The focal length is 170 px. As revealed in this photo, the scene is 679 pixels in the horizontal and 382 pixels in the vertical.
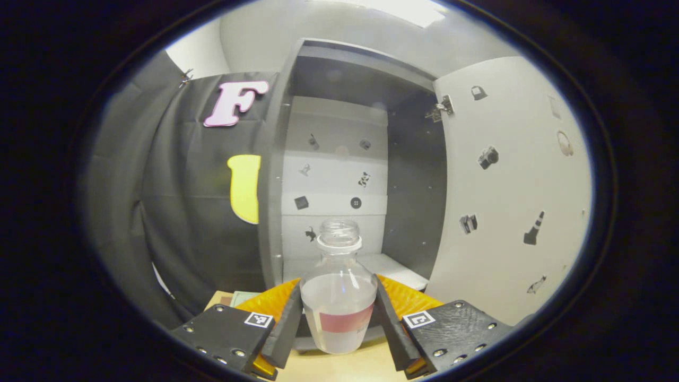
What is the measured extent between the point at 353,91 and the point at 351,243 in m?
0.530

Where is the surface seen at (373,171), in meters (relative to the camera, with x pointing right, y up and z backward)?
(0.119, 0.088, -0.575)

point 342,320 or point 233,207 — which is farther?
point 233,207

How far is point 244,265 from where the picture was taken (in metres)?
0.589

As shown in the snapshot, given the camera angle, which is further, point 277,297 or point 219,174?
point 219,174

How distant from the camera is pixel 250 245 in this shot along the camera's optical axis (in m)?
0.602

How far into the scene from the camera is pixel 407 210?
476 millimetres

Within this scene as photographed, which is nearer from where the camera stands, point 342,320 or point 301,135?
point 342,320

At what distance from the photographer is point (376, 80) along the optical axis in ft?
1.146

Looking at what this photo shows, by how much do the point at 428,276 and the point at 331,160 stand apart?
0.486 m

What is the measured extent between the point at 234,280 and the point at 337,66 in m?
0.966

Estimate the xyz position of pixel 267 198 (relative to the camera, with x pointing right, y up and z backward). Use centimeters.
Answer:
(-9.0, -0.7, -19.6)

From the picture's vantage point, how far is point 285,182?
19.39 inches

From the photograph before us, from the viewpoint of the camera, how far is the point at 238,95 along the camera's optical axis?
60.6 centimetres

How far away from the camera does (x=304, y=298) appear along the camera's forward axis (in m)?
0.101

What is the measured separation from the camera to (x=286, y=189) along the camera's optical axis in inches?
19.42

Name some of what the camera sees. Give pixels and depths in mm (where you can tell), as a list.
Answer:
- bottle [338, 297]: 94 mm
- worktop [339, 366]
- cabinet [334, 175]: 537 mm

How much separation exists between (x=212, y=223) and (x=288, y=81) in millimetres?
659
